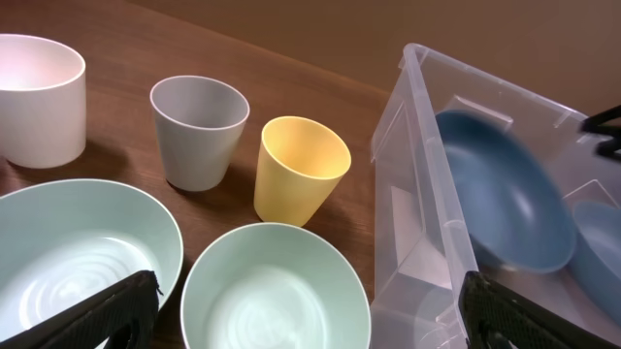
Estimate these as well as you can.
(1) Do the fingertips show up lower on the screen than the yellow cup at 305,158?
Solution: yes
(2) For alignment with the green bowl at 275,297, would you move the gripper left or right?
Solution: left
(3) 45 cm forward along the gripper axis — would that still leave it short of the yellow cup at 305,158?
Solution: no
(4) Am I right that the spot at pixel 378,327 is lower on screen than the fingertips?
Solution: yes
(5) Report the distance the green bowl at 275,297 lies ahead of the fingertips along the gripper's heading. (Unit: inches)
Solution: about 4.2 in
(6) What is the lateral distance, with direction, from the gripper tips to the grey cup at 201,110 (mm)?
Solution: 103 mm left
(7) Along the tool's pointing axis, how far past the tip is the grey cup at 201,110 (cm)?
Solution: about 22.0 cm
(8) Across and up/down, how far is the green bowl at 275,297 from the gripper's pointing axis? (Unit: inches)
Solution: 1.1 in left and 4.7 in down
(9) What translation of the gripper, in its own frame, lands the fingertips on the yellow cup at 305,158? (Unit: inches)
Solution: 0.2 in left, 1.8 in down and 8.2 in forward
